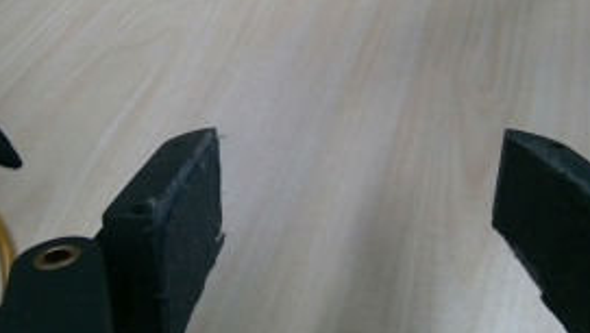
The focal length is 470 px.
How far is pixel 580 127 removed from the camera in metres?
0.205

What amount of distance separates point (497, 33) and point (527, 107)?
0.165 ft

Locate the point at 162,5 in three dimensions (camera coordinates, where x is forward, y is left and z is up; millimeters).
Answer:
(262, 74, 90)

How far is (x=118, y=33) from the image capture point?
25.1 cm

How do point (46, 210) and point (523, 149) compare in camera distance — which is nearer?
point (523, 149)

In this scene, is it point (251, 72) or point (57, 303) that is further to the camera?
point (251, 72)

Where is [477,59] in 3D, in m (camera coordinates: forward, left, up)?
(0.229, -0.092, 0.053)

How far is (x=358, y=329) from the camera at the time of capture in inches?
6.52

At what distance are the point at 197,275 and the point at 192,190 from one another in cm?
1.6

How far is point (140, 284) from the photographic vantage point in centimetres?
7.4

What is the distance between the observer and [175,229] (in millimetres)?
77

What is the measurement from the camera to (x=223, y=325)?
16.9cm

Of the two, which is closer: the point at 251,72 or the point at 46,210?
the point at 46,210

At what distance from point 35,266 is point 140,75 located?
182 mm

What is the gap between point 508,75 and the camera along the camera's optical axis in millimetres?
223

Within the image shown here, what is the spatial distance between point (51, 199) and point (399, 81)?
0.530 feet

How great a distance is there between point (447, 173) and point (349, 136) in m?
0.045

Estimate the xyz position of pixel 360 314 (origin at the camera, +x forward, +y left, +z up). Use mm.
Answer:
(168, -23, -52)

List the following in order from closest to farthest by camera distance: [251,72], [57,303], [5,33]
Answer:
1. [57,303]
2. [251,72]
3. [5,33]

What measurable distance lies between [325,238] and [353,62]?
0.095m

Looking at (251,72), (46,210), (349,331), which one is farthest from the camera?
(251,72)

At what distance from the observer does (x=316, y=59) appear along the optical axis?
0.769 ft

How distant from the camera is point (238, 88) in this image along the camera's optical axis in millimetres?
227
